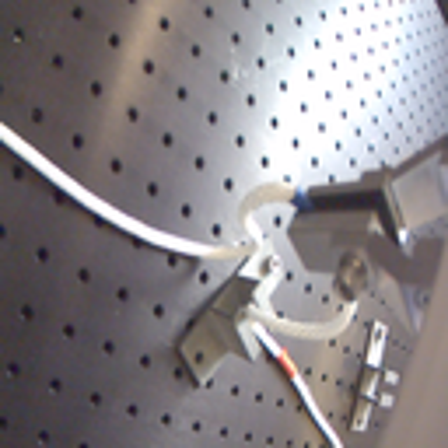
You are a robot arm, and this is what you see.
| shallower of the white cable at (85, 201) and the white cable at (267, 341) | The white cable at (85, 201). |
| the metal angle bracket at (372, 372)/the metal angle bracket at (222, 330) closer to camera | The metal angle bracket at (222, 330). |
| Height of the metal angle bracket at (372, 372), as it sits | 2.8 cm. |
